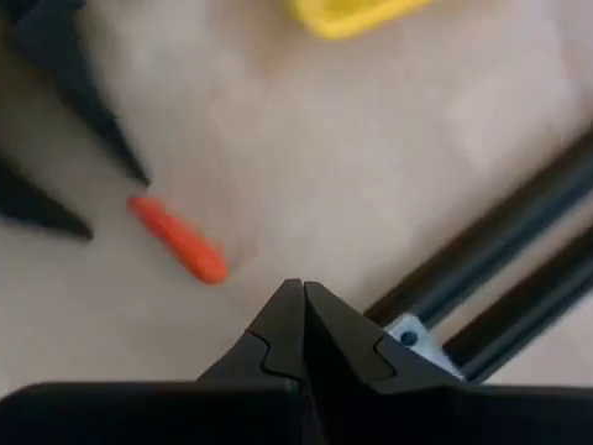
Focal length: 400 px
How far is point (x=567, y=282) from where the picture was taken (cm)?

23.5 centimeters

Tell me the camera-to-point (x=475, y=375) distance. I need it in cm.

23.2 centimeters

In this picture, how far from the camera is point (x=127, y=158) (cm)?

16.3 centimeters

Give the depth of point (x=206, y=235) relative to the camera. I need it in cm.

18.6 centimeters

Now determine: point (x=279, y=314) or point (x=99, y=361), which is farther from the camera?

point (x=99, y=361)

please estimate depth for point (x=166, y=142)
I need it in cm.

17.0 centimeters

